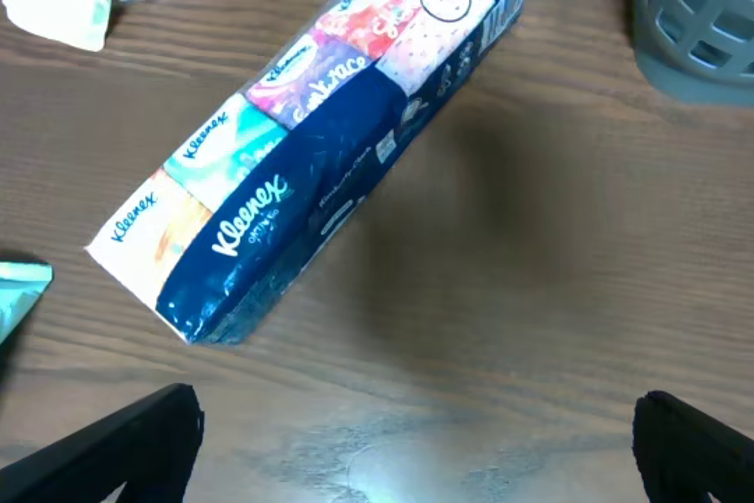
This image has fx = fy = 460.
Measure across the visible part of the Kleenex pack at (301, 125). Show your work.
Real size ≈ 8.5 cm
Edge pixels: (252, 83), (374, 188)
Size in the image = √((374 - 252)² + (188 - 83)²) = 161 px
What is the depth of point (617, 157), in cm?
27.5
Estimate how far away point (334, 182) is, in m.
0.228
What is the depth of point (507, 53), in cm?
29.4
